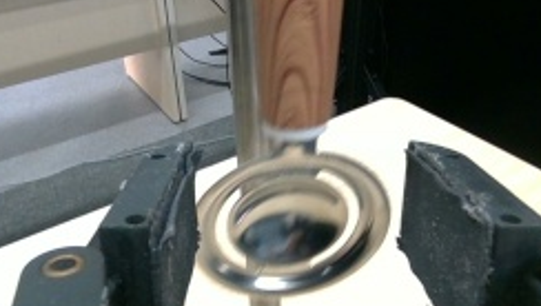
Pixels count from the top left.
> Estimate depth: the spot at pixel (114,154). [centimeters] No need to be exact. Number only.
174
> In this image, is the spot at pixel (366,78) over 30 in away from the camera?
yes
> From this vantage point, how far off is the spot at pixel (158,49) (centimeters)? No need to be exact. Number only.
169
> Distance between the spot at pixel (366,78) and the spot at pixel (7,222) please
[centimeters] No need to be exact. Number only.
119
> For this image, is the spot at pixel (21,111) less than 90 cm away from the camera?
no
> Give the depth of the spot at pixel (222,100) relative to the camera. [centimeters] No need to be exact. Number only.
205
